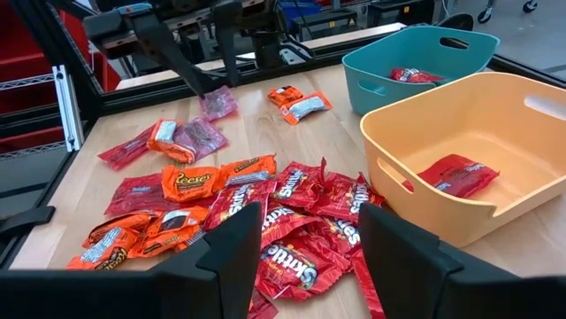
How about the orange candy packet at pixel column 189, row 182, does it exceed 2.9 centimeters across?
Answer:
Yes
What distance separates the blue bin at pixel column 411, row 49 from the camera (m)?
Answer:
0.498 meters
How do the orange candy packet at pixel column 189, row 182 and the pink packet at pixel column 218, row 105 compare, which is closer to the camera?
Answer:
The orange candy packet
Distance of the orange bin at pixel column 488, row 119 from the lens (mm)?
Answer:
349 millimeters
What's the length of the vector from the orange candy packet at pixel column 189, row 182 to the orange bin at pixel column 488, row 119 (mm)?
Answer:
373 millimeters
